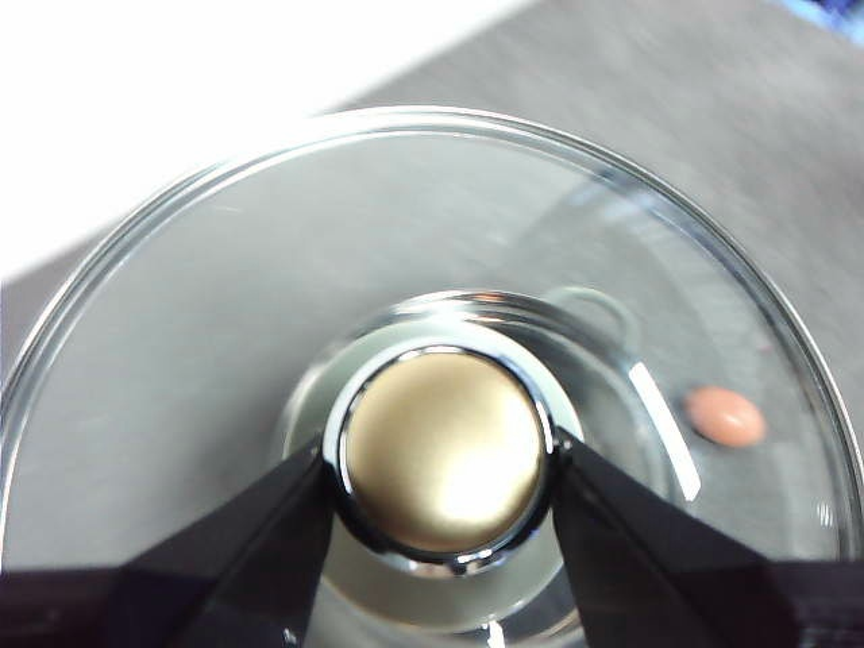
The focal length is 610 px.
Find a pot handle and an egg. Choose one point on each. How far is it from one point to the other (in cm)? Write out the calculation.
Pot handle: pixel (447, 452), depth ≈ 10.7 cm
Egg: pixel (728, 417), depth ≈ 48.9 cm
Gap in the image plane ≈ 23.2 cm
Depth gap = 48.9 − 10.7 = 38.2 cm
Total distance = √(gap in the image plane² + depth gap²) = √(23.2² + 38.2²) = 44.7 cm
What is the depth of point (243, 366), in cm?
55.3
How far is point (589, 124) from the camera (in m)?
0.73
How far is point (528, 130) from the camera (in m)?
0.23
